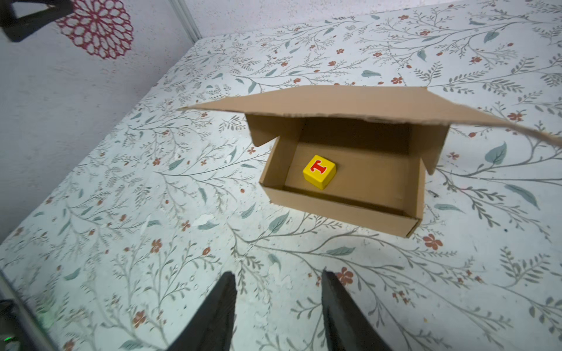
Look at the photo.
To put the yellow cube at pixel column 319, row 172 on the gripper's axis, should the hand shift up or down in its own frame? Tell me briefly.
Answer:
It's down.
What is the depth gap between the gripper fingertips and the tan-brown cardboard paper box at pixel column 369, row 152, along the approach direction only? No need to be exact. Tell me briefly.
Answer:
Still 18 cm.
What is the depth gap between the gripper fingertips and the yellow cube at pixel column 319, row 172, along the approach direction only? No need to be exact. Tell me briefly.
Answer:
Still 15 cm.
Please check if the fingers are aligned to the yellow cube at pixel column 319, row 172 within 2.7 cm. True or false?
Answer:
False
